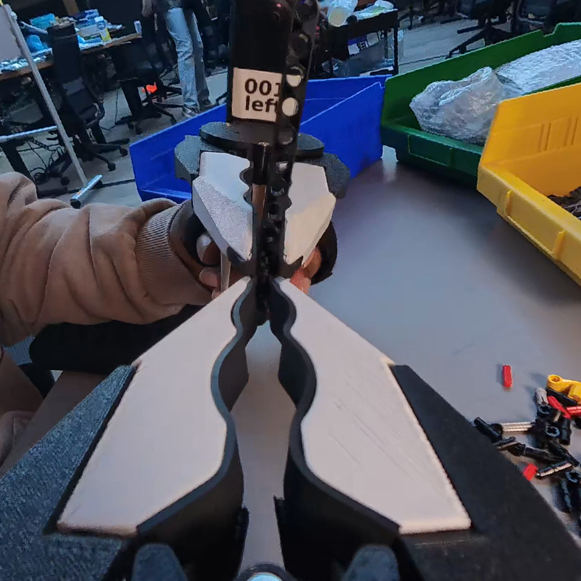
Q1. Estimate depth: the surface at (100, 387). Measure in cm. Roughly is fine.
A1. 9cm.

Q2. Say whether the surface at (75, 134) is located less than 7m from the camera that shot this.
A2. Yes.

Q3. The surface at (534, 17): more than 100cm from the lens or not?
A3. Yes.

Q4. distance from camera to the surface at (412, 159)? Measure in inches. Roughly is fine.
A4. 22in.

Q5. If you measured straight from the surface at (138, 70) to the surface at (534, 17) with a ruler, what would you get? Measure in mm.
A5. 3410mm.

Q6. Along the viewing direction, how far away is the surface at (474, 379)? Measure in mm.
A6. 275mm.

